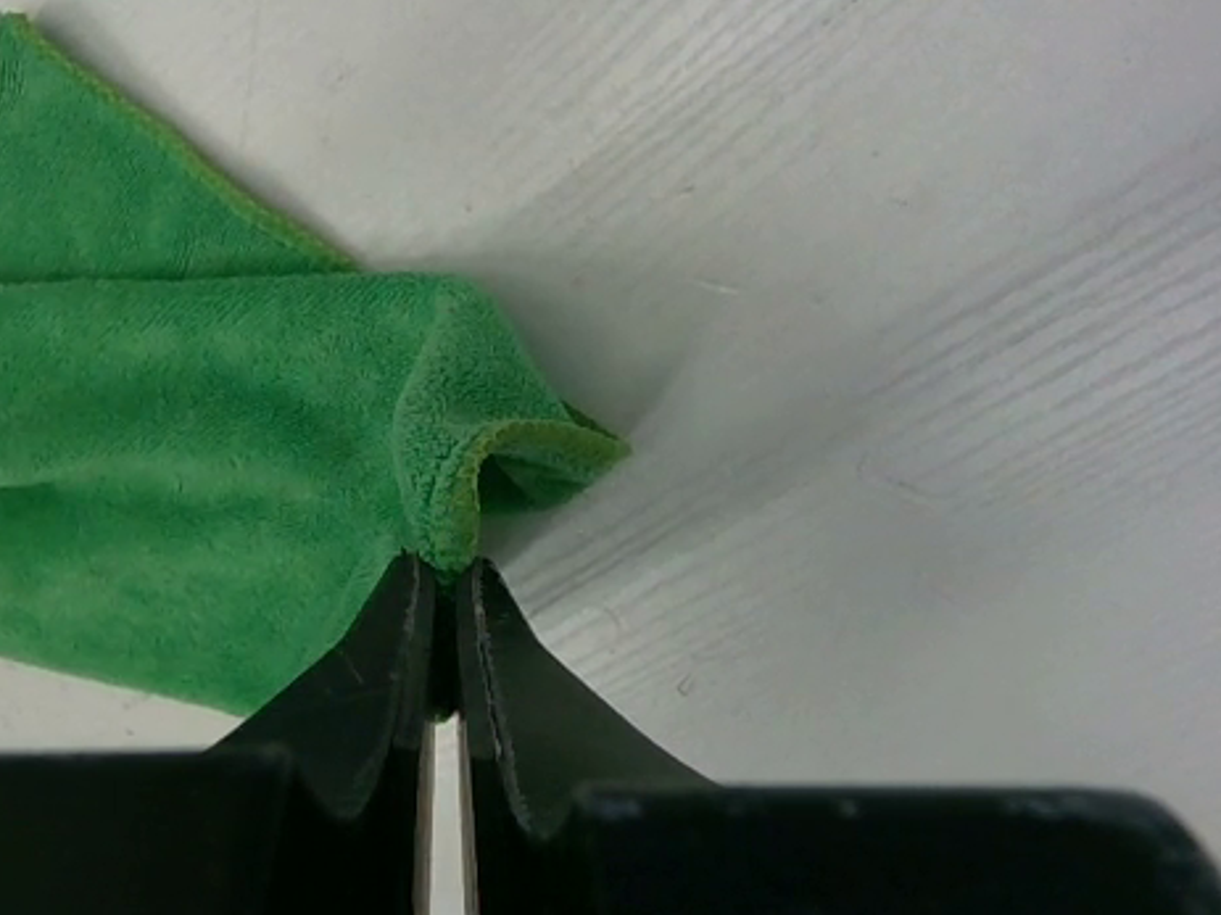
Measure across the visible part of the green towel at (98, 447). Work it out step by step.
Physical size ≈ 15.3 cm
Opposite edges: (78, 65), (111, 679)
Size in pixels = √((111 − 78)² + (679 − 65)²) = 615 px
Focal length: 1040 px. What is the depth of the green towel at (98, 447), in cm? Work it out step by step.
Depth = focal length × physical size / size in pixels = 1040 × 15.3 / 615 = 25.9 cm
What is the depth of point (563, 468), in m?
0.207
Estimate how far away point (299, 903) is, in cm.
4.5
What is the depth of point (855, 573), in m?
0.208
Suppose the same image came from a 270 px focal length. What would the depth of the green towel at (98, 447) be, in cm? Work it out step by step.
Depth = focal length × physical size / size in pixels = 270 × 15.3 / 615 = 6.7 cm
